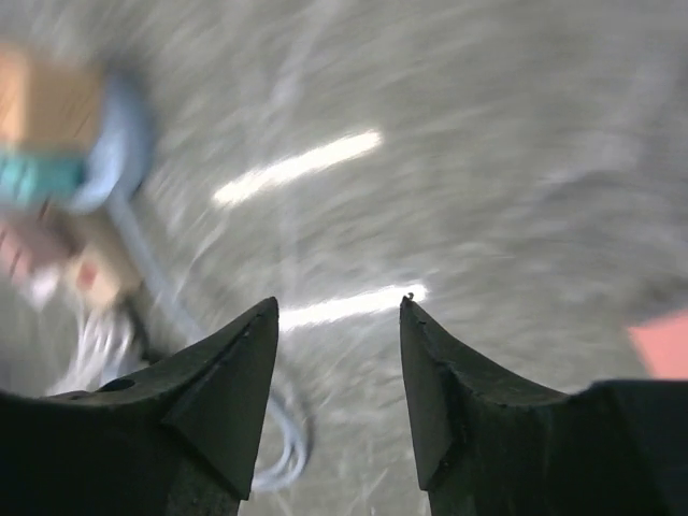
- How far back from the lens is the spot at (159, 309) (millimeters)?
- 389 millimeters
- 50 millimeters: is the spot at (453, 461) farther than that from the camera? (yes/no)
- Yes
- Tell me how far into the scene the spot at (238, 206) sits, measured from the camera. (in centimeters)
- 33.3 centimeters
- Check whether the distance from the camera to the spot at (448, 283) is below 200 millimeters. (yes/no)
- No
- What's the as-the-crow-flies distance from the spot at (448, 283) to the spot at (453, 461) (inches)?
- 9.4 inches
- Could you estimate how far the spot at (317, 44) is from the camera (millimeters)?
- 279 millimeters
